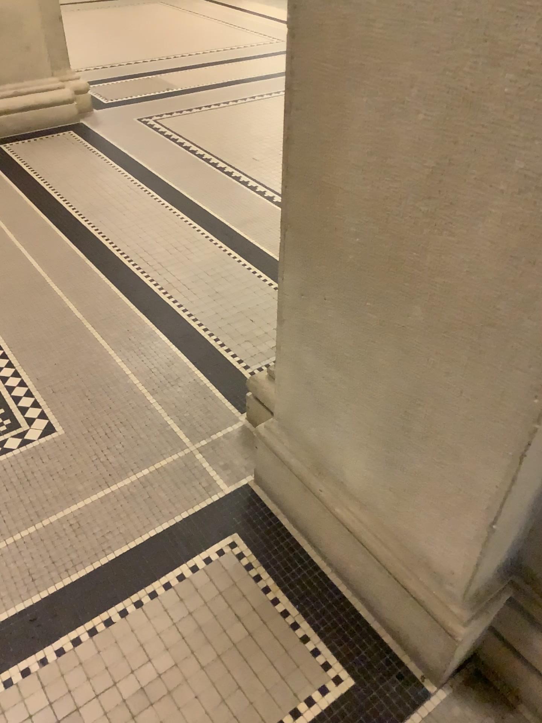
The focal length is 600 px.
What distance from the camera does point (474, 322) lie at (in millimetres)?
907

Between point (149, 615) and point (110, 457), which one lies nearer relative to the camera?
point (149, 615)

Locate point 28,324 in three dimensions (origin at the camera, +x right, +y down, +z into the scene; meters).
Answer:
(-0.96, -0.11, 2.35)

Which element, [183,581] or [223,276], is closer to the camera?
[183,581]

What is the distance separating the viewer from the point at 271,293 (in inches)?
102

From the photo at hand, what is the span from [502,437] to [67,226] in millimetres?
2603

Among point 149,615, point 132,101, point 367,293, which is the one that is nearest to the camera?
point 367,293

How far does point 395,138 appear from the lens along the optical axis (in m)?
0.90

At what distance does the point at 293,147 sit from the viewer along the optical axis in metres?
1.10

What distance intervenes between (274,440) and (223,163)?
8.36ft

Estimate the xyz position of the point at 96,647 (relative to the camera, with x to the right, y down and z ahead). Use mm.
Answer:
(-403, 679, 1380)

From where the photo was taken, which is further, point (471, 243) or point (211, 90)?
point (211, 90)

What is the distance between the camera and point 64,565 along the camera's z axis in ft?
5.06

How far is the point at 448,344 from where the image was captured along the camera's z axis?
3.18 ft

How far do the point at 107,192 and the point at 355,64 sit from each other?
268cm

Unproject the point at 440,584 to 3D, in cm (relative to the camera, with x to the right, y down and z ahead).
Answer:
(35, 47, 122)

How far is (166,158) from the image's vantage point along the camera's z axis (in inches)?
148

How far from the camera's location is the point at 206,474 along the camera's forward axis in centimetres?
179

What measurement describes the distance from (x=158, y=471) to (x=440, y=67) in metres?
1.36

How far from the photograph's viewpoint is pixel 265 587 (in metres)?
1.50

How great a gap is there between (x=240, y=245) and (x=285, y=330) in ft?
5.22

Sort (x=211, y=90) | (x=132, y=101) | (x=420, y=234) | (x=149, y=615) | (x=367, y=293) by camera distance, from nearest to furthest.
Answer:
(x=420, y=234) < (x=367, y=293) < (x=149, y=615) < (x=132, y=101) < (x=211, y=90)

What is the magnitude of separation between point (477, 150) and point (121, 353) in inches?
66.2
